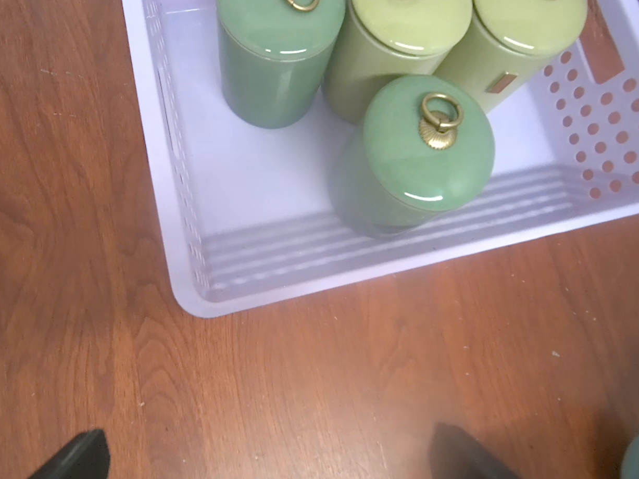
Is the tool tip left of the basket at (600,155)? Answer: Yes
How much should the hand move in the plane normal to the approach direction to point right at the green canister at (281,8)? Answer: 0.6cm to the right and 10.9cm up
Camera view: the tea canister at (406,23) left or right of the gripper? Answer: Right
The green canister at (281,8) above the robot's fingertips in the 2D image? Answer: Yes
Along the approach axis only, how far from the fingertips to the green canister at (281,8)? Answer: 17.7cm
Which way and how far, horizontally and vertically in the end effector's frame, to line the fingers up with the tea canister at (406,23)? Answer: 8.1cm to the right and 10.3cm up
